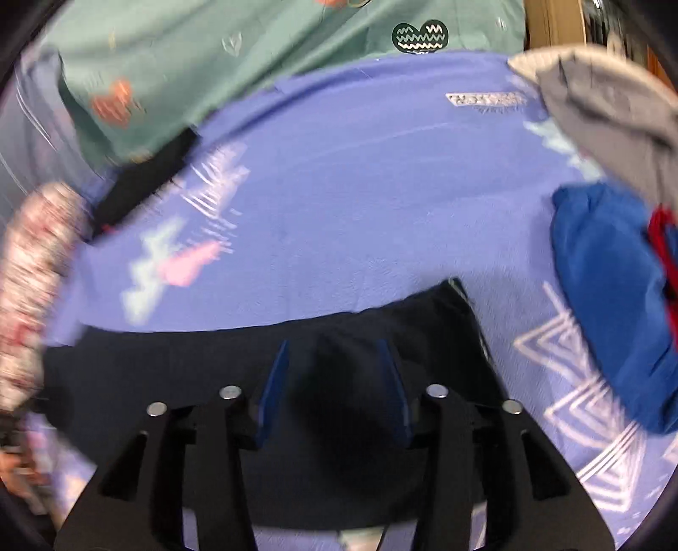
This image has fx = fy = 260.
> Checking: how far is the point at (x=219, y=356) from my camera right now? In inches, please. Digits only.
6.9
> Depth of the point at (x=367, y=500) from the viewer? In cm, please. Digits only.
10.0
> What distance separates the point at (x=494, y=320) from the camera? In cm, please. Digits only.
14.4
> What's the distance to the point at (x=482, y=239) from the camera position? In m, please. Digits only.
0.180
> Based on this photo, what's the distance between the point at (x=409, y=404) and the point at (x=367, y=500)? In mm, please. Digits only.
80
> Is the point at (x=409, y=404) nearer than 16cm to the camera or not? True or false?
true
